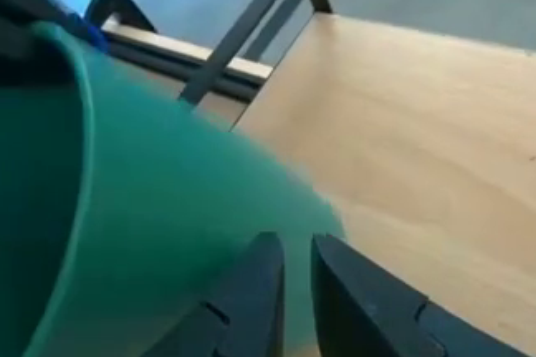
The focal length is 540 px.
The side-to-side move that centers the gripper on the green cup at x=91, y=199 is 3.6 centimeters left.
